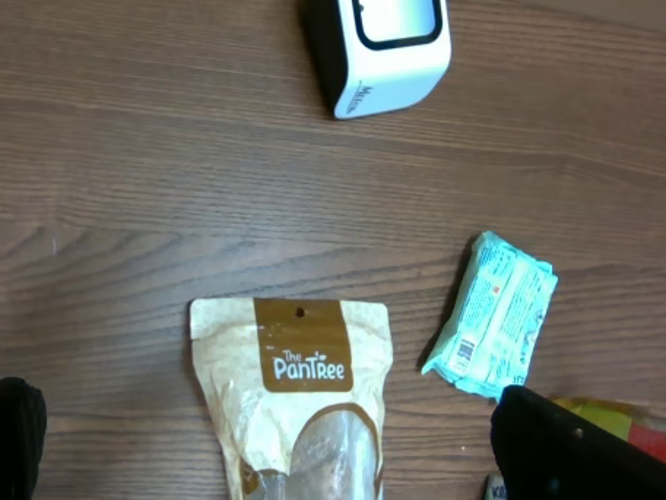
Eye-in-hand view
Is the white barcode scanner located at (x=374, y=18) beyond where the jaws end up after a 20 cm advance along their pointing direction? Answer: Yes.
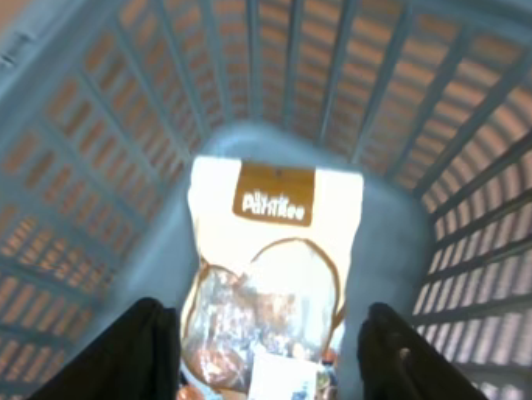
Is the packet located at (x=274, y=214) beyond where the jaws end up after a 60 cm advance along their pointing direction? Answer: No.
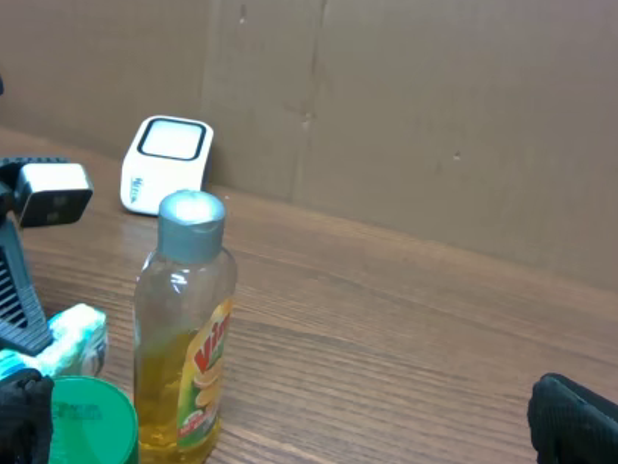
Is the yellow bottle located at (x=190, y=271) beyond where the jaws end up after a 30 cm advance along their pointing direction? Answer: No.
